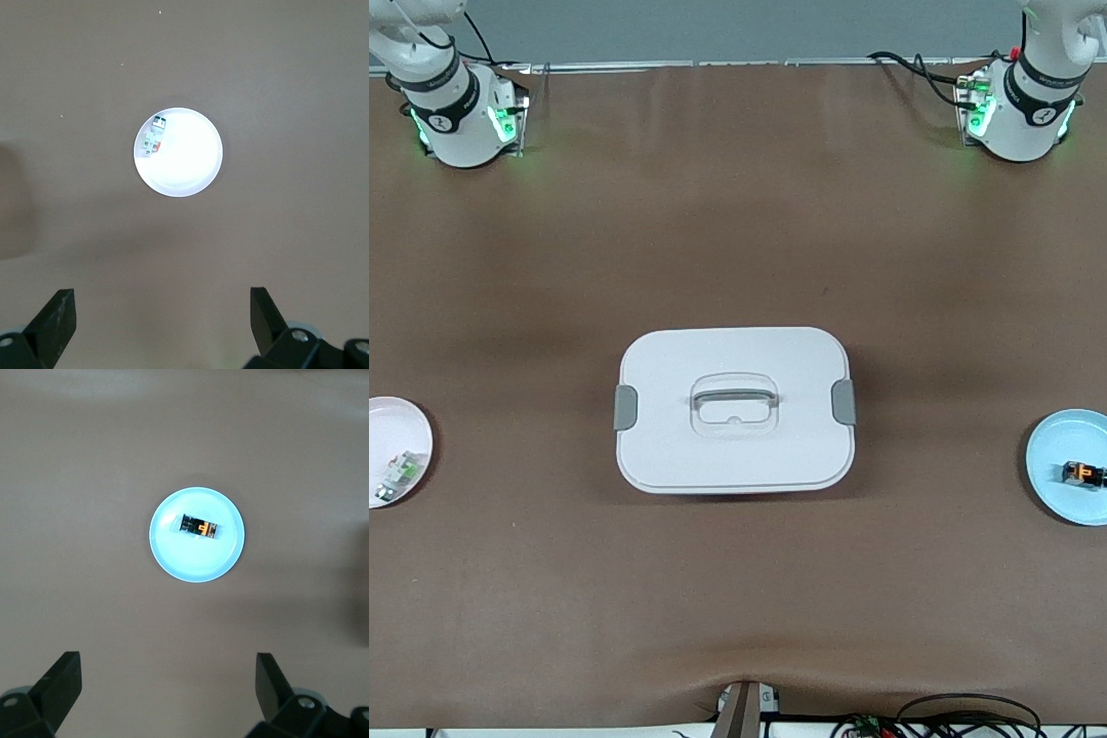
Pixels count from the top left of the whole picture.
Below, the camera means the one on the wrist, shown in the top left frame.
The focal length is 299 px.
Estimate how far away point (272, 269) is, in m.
0.67
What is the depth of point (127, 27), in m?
0.60
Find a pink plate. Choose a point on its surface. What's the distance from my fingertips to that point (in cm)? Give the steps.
Where the fingertips would meet: at (162, 294), depth ~ 16.4 cm
Pink plate: at (193, 165), depth ~ 63.3 cm
Forward = object depth - fingertip depth = 63.3 - 16.4 = 46.9 cm
Right of the fingertips ~ 3.4 cm
Down from the fingertips ~ -10.2 cm
Total distance = sqrt(forward**2 + right**2 + down**2) = sqrt(46.9**2 + 3.4**2 + (-10.2)**2) = 48.1 cm
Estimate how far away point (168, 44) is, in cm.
60.5
